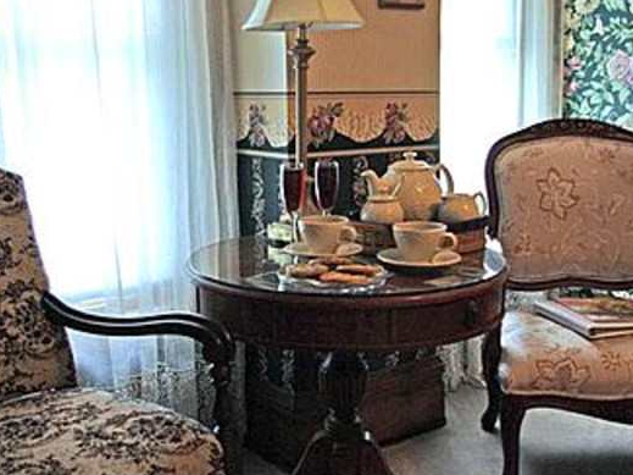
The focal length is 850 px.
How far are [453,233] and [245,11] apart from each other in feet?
3.36

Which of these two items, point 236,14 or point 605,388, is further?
point 236,14

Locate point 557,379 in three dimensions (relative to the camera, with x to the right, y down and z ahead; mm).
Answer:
(647, 379, 2272)

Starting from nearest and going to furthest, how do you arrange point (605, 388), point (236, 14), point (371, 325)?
point (371, 325), point (605, 388), point (236, 14)

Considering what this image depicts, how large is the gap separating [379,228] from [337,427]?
509mm

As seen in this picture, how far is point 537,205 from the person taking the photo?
2.71 m

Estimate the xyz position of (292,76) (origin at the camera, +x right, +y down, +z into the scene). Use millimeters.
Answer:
(-73, -481, 2572)

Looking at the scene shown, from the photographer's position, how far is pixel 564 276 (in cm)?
274

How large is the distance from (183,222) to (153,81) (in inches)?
16.9

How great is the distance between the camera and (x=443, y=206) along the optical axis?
2.22 m

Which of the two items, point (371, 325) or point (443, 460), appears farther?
point (443, 460)

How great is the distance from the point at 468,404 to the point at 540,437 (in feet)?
1.22

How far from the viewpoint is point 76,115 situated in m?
2.38

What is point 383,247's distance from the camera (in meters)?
2.16

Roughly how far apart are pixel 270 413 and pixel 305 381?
0.17m

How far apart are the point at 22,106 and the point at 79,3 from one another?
1.07 ft

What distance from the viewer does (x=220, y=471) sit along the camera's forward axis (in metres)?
1.70

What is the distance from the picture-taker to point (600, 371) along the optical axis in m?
2.27

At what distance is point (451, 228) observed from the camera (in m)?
2.16

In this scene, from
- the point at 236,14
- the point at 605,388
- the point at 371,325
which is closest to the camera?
the point at 371,325

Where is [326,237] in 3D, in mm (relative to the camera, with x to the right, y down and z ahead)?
(23, 0, 2025)

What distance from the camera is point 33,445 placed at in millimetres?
1626

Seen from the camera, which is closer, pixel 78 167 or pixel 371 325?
pixel 371 325
